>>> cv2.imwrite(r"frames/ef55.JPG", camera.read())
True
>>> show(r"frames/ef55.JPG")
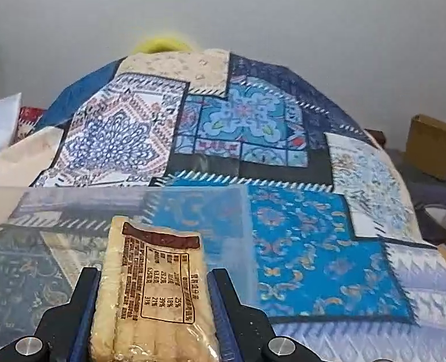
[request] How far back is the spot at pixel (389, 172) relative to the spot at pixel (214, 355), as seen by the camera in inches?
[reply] Roughly 17.0 in.
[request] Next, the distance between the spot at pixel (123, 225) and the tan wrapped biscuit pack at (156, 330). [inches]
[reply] It's about 1.8 in.
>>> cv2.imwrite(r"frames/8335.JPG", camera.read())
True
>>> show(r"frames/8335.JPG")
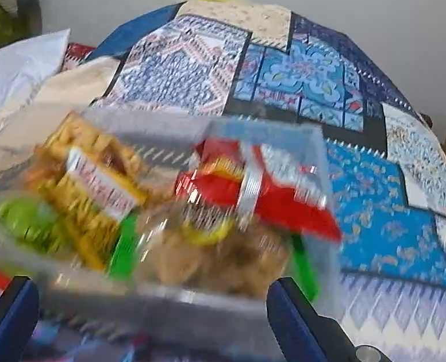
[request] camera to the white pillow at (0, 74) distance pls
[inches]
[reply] Around 31.5 in.
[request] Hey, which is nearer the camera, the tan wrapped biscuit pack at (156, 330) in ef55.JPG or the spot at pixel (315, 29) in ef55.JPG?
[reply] The tan wrapped biscuit pack at (156, 330) in ef55.JPG is nearer the lens.
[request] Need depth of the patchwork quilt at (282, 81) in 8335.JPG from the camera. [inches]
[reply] Depth: 19.8 in.
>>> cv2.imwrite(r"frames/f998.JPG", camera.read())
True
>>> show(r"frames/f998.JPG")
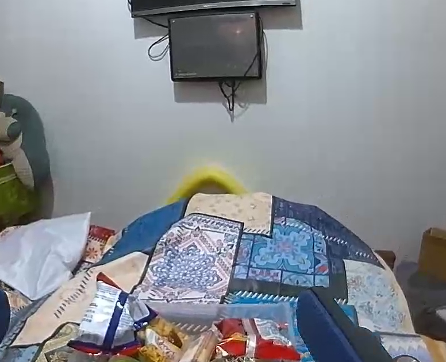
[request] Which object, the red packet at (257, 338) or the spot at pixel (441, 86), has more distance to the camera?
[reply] The spot at pixel (441, 86), it's more distant.
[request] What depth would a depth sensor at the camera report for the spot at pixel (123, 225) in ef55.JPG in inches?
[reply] 4.8 in, roughly.
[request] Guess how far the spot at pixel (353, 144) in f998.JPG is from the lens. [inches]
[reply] Somewhere near 58.6 in.
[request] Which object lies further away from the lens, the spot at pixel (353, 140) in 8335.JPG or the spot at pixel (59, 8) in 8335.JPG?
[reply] The spot at pixel (59, 8) in 8335.JPG sits farther back.
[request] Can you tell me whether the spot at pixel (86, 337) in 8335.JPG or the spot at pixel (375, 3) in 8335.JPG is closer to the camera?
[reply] It looks like the spot at pixel (86, 337) in 8335.JPG is nearer.
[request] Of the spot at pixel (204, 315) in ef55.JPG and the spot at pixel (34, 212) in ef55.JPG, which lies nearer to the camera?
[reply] The spot at pixel (204, 315) in ef55.JPG, by the look of it.
